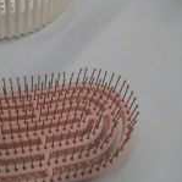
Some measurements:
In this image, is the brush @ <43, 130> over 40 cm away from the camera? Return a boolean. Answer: False
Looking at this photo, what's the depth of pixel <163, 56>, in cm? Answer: 25.2 cm.
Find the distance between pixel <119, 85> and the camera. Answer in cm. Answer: 22.3 cm.
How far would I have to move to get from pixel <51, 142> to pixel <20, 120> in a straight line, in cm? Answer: 2.6 cm.
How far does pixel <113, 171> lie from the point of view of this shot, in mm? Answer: 180 mm.
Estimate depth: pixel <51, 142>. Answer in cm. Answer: 17.1 cm.
